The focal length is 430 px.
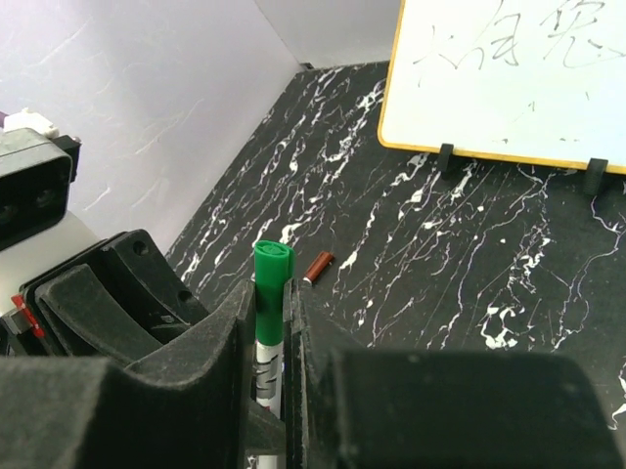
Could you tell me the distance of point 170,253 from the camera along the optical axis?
74.7cm

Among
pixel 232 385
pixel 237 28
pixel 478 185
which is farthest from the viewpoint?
pixel 237 28

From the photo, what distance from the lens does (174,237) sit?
2.538 ft

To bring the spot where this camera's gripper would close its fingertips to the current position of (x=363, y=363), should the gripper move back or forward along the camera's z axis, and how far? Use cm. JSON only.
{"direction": "back", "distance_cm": 11.5}

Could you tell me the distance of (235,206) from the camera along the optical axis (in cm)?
71.3

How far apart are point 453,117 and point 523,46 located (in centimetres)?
9.2

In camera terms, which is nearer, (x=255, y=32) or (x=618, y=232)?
(x=618, y=232)

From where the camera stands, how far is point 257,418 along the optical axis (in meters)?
0.168

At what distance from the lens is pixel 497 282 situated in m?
0.395

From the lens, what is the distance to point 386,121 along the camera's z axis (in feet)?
1.780

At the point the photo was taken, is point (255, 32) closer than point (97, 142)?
No

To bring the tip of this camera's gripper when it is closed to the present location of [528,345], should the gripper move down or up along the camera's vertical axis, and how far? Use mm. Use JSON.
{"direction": "down", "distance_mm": 72}

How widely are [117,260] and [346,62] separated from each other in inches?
28.59

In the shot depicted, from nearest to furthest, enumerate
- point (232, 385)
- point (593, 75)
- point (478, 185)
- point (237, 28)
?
point (232, 385)
point (593, 75)
point (478, 185)
point (237, 28)

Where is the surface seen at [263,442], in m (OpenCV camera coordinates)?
(-0.020, 0.085, 0.171)

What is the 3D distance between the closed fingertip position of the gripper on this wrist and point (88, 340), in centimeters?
8.0

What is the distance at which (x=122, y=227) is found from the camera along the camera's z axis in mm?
727

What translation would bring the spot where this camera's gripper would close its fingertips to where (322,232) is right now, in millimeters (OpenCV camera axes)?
(26, -22, 412)

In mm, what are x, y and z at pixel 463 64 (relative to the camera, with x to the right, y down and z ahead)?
(163, -185, 470)

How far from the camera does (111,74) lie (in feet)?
2.190

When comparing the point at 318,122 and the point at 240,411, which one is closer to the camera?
the point at 240,411

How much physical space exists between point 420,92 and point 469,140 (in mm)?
92

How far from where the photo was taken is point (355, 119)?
665 millimetres

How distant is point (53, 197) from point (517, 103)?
416 mm

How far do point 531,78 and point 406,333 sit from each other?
27.6 centimetres

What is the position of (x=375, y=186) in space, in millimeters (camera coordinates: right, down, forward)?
(80, -63, 557)

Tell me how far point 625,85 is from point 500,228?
0.154 m
